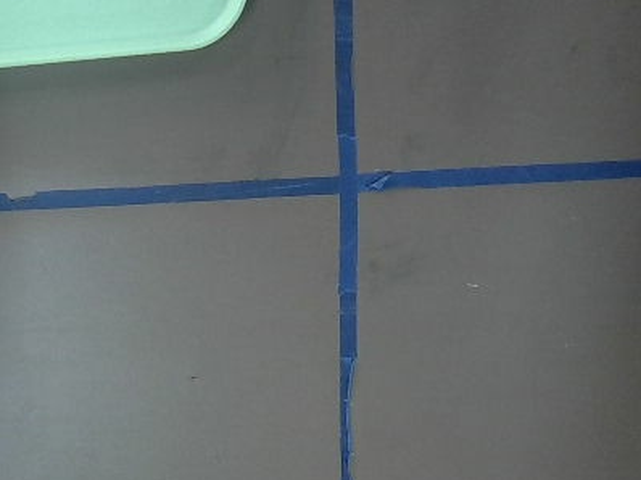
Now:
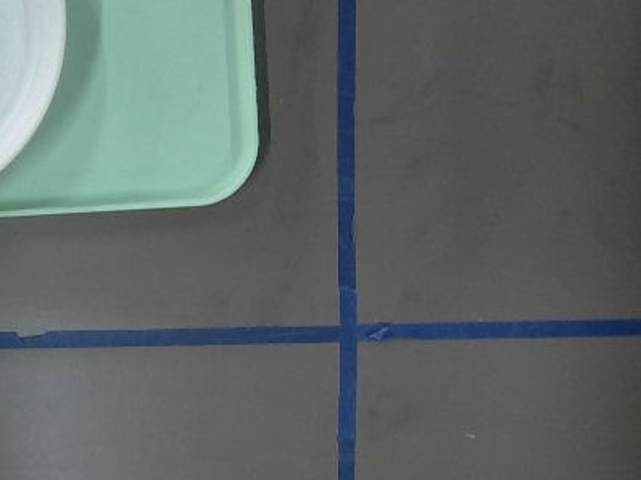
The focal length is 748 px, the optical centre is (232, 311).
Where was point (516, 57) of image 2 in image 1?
out of view
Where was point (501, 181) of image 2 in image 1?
[508, 14]
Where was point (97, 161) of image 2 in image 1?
[78, 6]
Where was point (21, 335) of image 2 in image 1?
[11, 197]
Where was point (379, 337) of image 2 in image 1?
[379, 186]
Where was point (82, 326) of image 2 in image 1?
[73, 185]
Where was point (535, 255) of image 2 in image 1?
[543, 94]
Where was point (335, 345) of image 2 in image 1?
[335, 197]
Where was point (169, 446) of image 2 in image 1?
[168, 306]
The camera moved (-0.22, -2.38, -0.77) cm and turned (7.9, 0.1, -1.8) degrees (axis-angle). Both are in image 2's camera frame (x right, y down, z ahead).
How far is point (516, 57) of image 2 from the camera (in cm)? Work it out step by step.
In image 1: out of view, so can't triangulate
Depth by eye ≈ 41.4 cm
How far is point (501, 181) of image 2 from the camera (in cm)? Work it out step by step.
In image 1: (508, 14)
Lens distortion: small
Corrected for the turn = (508, 14) rotated by (-7.9, -0.1, 1.8) degrees = (502, 136)
Parallax in y = 136 - 181 = -45 px
Pixels from centre = 136 - 311 = -175 px
Depth = (focal length · move down - pixels from centre · move ahead) / parallax = (748 · (-2.38) - (-175) · (-0.77)) / (-45) = (-1780.24 - 134.75) / (-45) = -1914.99 / (-45) = 42.6 cm
